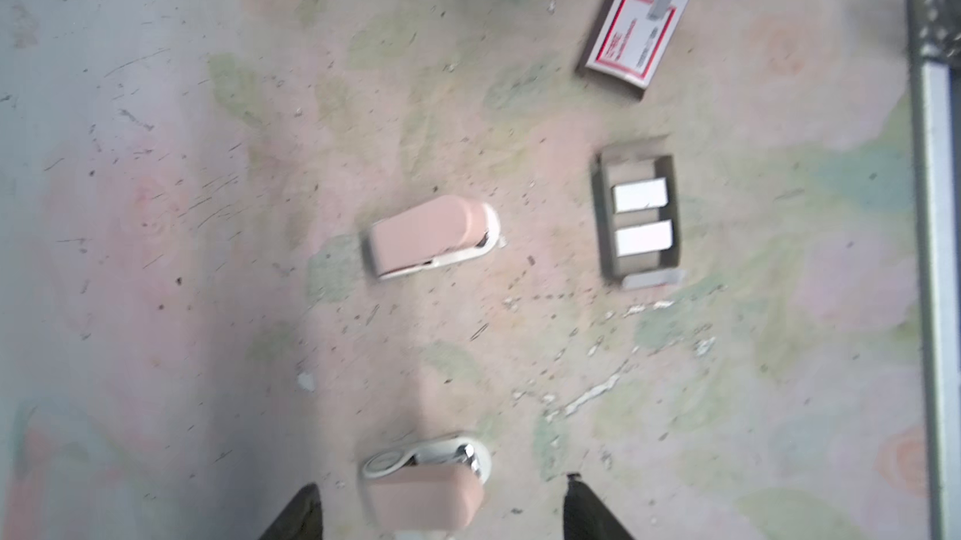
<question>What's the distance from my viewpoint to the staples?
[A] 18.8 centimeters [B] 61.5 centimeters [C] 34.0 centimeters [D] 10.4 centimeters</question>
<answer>[A] 18.8 centimeters</answer>
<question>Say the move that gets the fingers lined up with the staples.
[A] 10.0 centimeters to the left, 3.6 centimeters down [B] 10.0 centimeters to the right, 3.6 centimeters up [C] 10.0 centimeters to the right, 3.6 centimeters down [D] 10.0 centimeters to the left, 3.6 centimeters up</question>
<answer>[B] 10.0 centimeters to the right, 3.6 centimeters up</answer>
